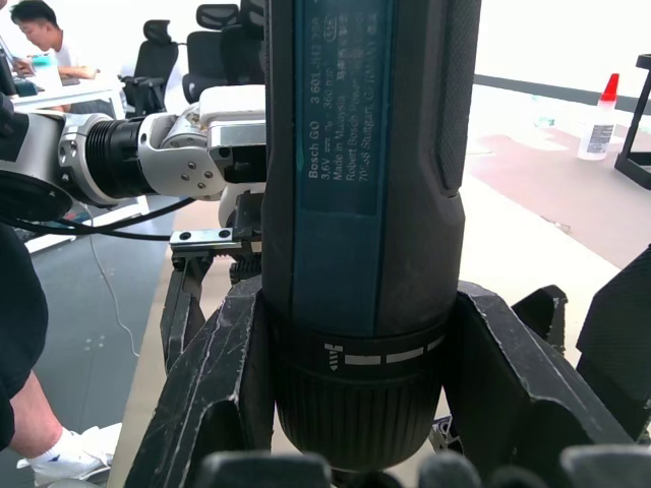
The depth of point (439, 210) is 6 cm.
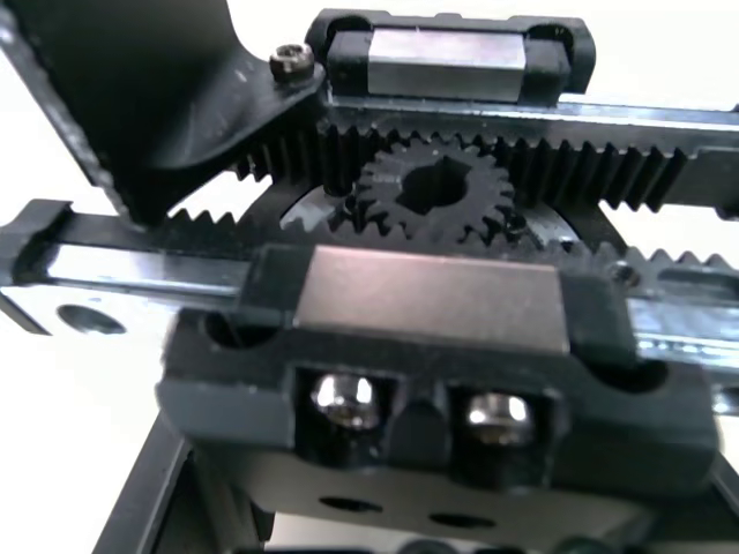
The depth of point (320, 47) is 8 cm.
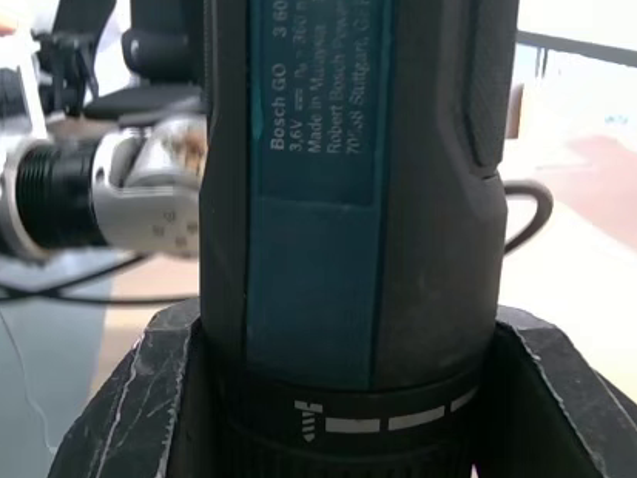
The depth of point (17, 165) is 28 cm.
